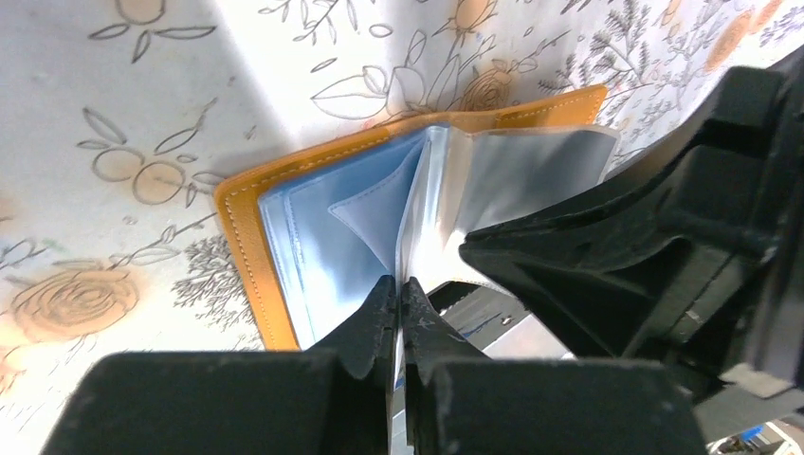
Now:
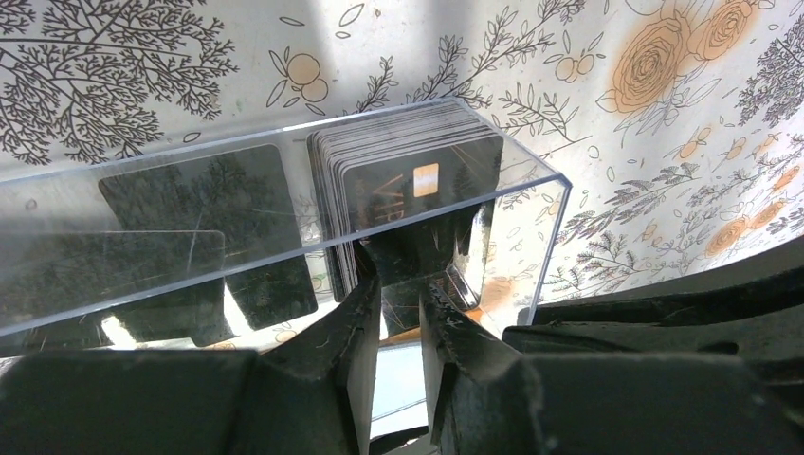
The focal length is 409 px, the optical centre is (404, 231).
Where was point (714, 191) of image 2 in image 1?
out of view
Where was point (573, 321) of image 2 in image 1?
moved
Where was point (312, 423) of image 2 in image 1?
on the gripper
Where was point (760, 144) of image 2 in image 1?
out of view
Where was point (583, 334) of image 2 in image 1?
moved
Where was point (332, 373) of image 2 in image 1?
on the gripper
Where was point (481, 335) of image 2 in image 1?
on the gripper
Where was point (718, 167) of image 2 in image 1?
out of view
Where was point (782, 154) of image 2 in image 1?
out of view
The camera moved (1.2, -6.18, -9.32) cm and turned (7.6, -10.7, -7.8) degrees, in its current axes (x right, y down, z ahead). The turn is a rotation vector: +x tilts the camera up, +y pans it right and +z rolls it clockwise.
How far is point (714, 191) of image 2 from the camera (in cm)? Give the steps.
Same point in image 1: out of view, so can't triangulate
Depth by eye ≈ 27.2 cm
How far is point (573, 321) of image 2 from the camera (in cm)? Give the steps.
Same point in image 1: it moved, so can't triangulate
Depth by eye ≈ 13.6 cm
